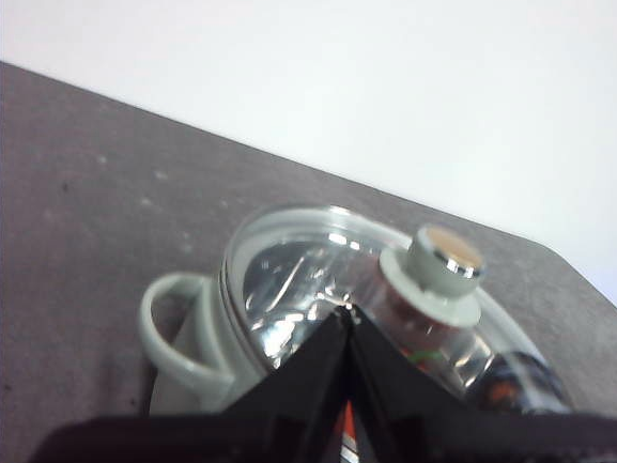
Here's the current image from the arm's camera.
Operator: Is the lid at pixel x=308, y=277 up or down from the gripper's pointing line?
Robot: down
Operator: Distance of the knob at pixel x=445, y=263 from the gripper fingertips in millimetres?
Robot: 145
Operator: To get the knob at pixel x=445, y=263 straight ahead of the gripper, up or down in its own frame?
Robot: down
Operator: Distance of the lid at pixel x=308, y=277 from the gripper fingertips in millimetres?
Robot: 237
